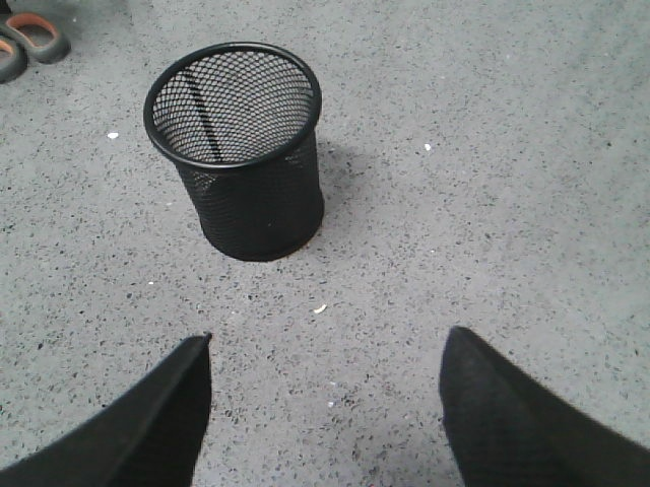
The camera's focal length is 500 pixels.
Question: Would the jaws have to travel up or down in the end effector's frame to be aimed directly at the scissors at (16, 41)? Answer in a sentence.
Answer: In the end effector's frame, pointing straight at the scissors at (16, 41) requires the gripper to move up.

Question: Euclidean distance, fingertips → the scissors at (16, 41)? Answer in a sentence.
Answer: The distance from the fingertips to the scissors at (16, 41) is 446 millimetres.

